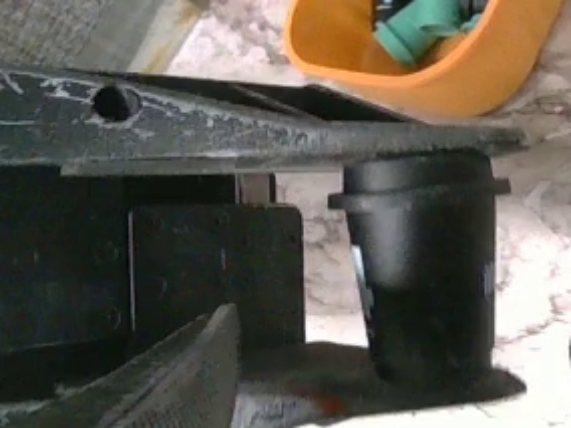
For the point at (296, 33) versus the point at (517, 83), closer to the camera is the point at (517, 83).
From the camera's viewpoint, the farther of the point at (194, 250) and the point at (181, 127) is the point at (194, 250).
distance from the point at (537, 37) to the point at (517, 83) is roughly 27 millimetres
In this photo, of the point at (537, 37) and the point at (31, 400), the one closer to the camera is the point at (31, 400).
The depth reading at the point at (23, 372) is 172 millimetres.
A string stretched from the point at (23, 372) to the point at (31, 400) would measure 6 millimetres.
